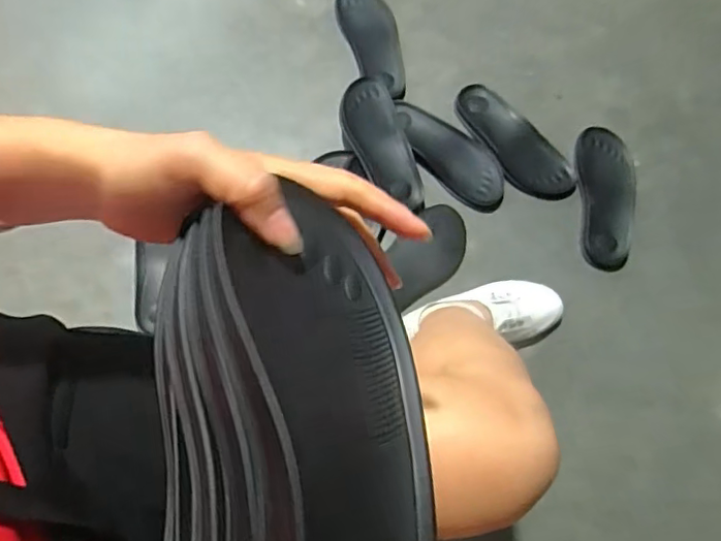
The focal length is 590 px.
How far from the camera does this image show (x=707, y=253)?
92.6 cm

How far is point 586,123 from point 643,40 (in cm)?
21.1

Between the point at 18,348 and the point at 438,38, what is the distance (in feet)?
2.759

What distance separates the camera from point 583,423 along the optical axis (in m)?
0.819

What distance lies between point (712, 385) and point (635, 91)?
0.492 metres

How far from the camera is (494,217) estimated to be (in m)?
0.919

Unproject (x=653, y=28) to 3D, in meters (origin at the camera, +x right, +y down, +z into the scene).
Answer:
(0.512, -0.423, 1.039)

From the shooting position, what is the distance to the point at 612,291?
894mm

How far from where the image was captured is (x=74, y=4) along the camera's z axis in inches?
39.03

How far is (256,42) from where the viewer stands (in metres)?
1.013

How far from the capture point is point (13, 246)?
2.725 feet

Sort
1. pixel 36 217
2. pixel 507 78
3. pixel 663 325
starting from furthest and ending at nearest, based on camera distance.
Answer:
pixel 507 78 → pixel 663 325 → pixel 36 217

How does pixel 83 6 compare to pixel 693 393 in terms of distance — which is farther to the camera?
pixel 83 6

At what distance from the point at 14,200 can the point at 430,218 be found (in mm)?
677

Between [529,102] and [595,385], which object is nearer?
[595,385]

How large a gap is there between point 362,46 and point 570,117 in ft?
1.177

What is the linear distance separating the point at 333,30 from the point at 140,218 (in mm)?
798

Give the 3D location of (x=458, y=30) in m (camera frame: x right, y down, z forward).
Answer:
(0.166, -0.409, 1.011)

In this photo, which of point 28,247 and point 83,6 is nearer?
point 28,247

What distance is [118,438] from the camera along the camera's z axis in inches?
14.97

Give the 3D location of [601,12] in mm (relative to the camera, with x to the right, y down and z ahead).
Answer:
(421, -450, 1037)

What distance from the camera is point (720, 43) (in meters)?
1.024

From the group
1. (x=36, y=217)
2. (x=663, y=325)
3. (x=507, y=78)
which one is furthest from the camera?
(x=507, y=78)
